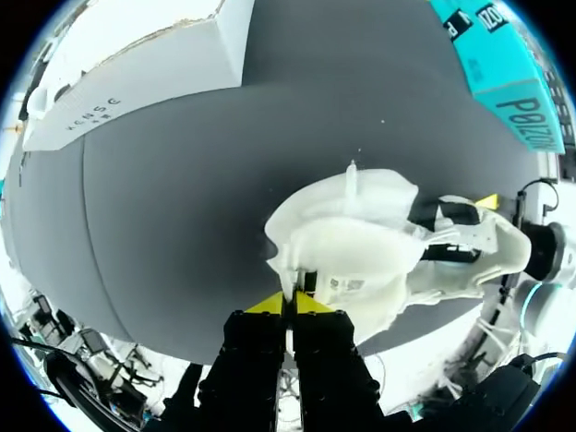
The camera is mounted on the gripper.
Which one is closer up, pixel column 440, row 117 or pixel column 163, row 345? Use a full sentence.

In this photo, of pixel column 440, row 117 and pixel column 163, row 345, the one closer to the camera is pixel column 440, row 117.

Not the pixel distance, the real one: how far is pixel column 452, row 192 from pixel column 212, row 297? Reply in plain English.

Straight-line distance, pixel column 452, row 192 to pixel column 212, row 297: 32.5 cm.

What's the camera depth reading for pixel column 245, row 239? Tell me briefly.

Pixel column 245, row 239 is at a depth of 18.4 cm.

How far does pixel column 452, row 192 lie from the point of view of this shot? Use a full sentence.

Looking through the camera, pixel column 452, row 192 is about 18.6 cm away.

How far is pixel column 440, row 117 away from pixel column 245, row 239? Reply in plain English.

Straight-line distance, pixel column 440, row 117 to pixel column 245, row 239: 27.9 cm.

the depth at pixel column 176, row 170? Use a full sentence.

Seen from the camera, pixel column 176, row 170 lies at a depth of 16.8 cm.

